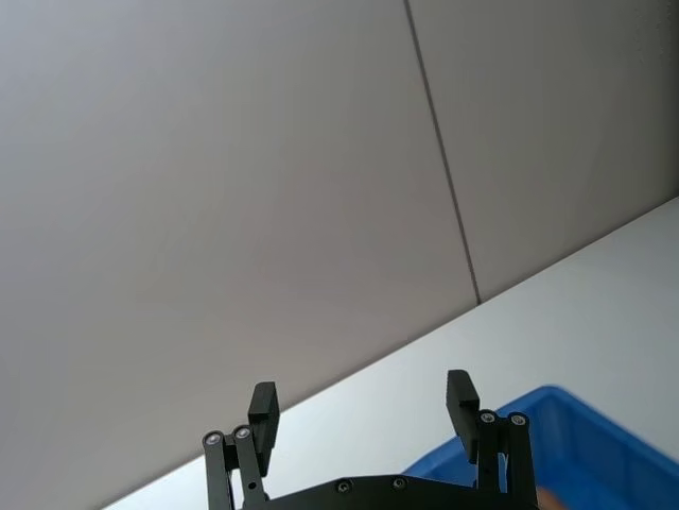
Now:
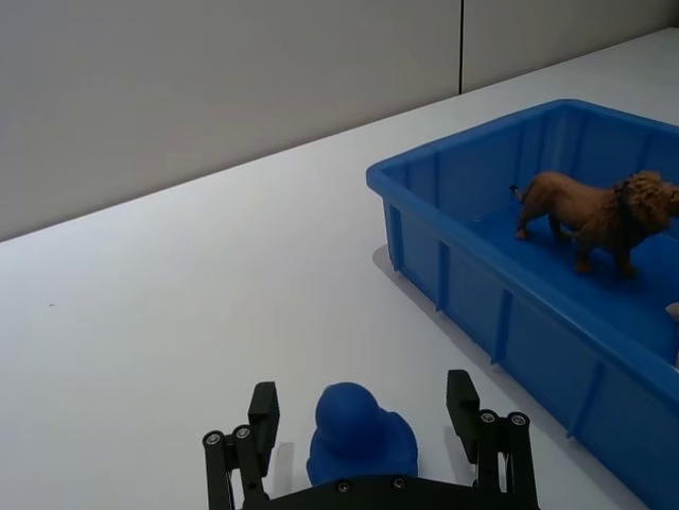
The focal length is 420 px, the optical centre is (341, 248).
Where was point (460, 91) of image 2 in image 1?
[478, 301]
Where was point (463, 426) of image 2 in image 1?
on the gripper
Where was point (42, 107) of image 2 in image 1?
[126, 404]
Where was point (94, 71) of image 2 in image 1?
[163, 369]
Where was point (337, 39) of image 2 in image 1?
[356, 294]
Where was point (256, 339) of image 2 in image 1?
out of view
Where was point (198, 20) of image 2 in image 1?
[240, 312]
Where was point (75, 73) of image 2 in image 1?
[150, 374]
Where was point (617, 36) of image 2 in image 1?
[624, 216]
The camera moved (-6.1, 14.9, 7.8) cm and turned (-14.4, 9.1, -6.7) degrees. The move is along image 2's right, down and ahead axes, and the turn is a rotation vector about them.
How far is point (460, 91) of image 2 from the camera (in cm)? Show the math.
Same point in image 1: (478, 301)
Lens distortion: small
Corrected for the turn = (478, 301) rotated by (14.4, -9.1, 6.7) degrees = (406, 206)
Disparity in y = 206 - 91 = 115 px
Pixels from centre = 206 - 248 = -42 px
Depth = (focal length * move down - pixels from centre * move ahead) / disparity = (420 * 14.9 - (-42) * 7.8) / 115 = (6258 - (-327.6)) / 115 = 6585.6 / 115 = 57.3 cm
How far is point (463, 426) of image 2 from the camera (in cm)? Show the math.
Same point in image 1: it moves with the camera, so can't triangulate
Depth ~ 15.9 cm
